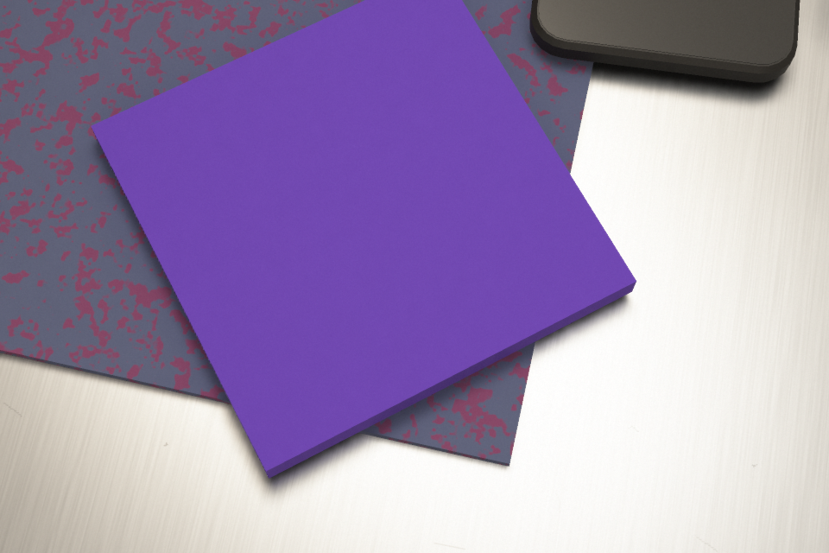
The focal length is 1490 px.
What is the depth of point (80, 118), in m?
0.403
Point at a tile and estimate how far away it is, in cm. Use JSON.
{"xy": [358, 219], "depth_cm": 38.4}
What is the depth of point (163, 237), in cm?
38.2
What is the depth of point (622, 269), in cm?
38.0
